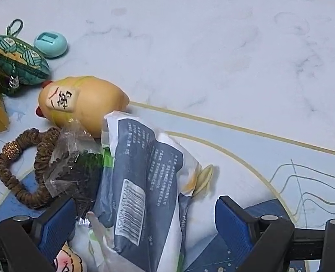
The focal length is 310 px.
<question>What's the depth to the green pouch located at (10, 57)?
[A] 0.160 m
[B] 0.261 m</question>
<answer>B</answer>
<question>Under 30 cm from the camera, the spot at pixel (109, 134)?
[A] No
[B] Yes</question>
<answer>B</answer>
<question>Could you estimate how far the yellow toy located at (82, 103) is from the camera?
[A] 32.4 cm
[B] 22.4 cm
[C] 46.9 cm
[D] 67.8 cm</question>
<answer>B</answer>
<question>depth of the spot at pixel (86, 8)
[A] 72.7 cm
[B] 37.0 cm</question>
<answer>B</answer>
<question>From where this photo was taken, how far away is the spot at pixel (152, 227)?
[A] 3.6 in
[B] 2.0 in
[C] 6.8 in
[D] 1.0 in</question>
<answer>C</answer>
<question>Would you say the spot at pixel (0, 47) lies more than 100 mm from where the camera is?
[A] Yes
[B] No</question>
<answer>A</answer>
